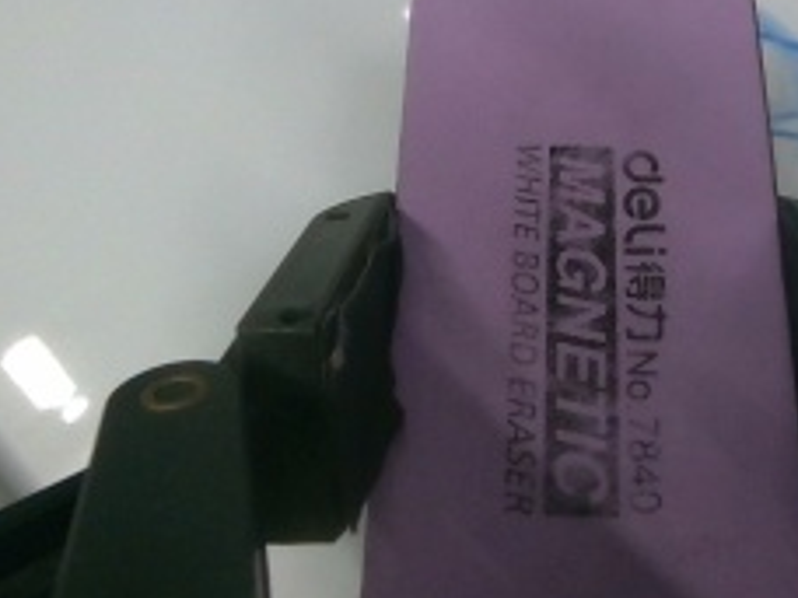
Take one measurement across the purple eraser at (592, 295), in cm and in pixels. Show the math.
Real size ~ 4.2 cm
Edges: (404, 295), (782, 295)
Size in pixels = 782 - 404 = 378 px
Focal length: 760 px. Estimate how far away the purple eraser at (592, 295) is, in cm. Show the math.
Depth = focal length * real size / size in pixels = 760 * 4.2 / 378 = 8.4 cm
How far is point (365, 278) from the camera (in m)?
0.08
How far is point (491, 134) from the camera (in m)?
0.09
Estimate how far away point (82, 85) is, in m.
0.15
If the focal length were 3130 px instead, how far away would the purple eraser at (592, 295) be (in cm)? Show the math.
Depth = focal length * real size / size in pixels = 3130 * 4.2 / 378 = 34.8 cm
